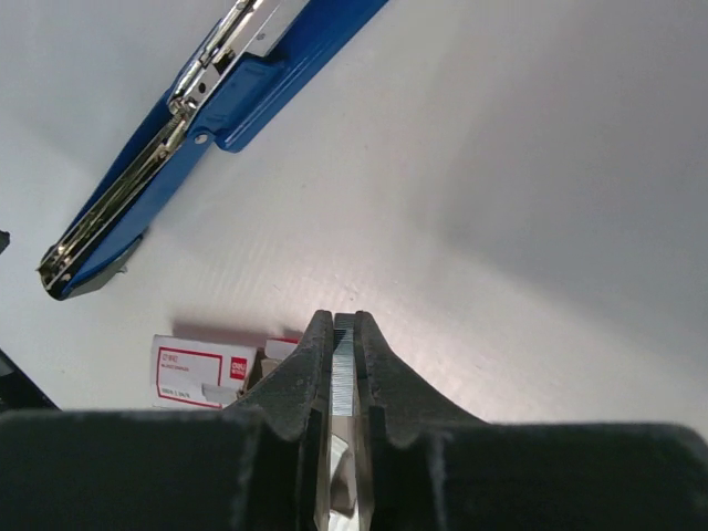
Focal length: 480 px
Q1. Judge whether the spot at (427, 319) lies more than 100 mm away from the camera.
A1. Yes

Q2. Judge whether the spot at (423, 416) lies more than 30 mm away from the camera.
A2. Yes

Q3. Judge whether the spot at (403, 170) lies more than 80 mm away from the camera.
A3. Yes

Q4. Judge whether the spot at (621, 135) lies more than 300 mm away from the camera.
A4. No

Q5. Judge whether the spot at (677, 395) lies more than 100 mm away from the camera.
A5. Yes

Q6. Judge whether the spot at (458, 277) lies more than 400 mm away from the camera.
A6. No

